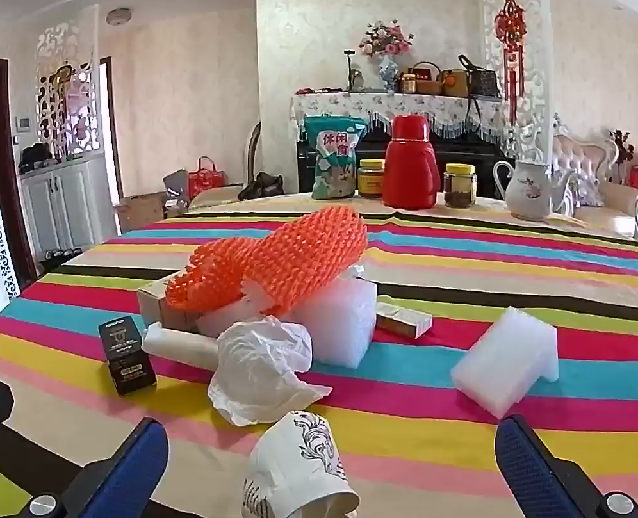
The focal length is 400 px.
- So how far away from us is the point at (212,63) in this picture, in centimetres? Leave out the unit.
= 385.5
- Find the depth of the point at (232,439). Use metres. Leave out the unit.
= 0.260
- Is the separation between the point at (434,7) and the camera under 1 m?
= no
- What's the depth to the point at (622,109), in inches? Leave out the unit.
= 111.9
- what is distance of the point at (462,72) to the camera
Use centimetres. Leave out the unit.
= 253.6
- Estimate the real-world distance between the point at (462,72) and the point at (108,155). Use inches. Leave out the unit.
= 143.5
